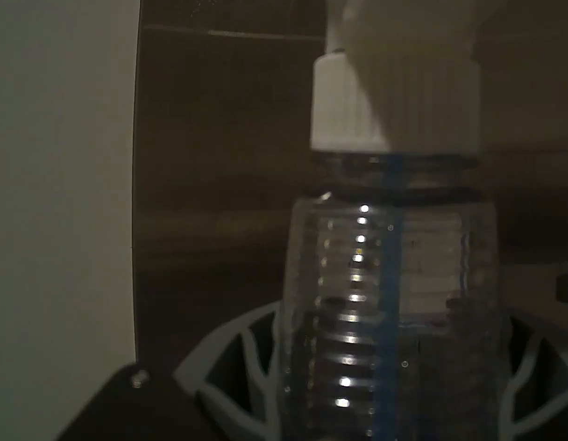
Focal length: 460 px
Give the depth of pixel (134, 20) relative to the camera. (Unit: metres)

Roughly 0.225 metres.

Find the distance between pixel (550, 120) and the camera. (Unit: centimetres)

About 21.0 centimetres from the camera.

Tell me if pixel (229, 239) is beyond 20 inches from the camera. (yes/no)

no

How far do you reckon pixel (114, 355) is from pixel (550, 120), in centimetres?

They're about 24.7 centimetres apart.

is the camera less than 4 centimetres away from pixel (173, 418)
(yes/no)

no

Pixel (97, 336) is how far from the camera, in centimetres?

Maybe 23.1 centimetres.

